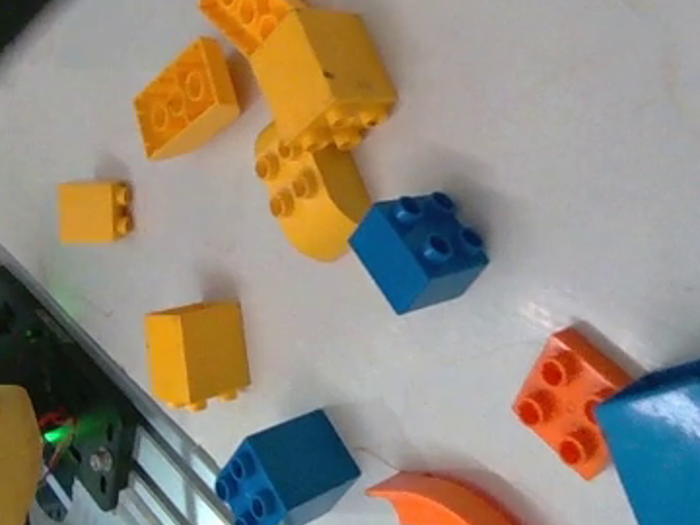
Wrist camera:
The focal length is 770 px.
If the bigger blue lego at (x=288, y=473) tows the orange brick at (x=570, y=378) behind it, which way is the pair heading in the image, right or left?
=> left
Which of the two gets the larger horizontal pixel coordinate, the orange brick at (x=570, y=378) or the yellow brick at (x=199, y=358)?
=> the orange brick
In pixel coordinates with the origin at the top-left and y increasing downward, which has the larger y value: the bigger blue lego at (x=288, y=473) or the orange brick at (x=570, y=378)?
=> the bigger blue lego
